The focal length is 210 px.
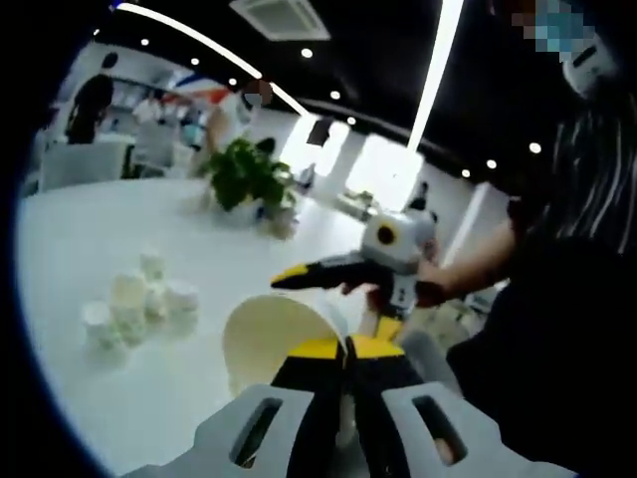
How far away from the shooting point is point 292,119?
15.464 ft

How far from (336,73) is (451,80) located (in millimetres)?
2004

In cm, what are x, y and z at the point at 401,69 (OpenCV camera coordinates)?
(88.2, -255.1, 219.6)

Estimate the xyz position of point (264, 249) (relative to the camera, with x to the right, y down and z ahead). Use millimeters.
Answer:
(-253, 15, 670)

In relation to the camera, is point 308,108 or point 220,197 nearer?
point 220,197

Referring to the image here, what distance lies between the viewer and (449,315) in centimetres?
268.9

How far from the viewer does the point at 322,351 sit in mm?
90

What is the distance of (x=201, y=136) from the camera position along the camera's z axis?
341.5 centimetres

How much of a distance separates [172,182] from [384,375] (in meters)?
1.258

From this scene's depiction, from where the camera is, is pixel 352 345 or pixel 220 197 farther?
pixel 220 197

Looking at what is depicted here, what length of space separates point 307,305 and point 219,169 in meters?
0.739

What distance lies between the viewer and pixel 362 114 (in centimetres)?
399.7

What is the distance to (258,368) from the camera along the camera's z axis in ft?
0.341

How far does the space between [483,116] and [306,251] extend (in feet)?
11.099

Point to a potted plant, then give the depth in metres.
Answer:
(244, 179), 0.634 metres

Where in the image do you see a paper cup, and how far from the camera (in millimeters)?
[275,340], 105 millimeters

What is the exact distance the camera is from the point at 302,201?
5.591 feet

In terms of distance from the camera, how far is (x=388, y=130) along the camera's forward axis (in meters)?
4.511

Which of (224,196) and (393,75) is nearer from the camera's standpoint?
(224,196)
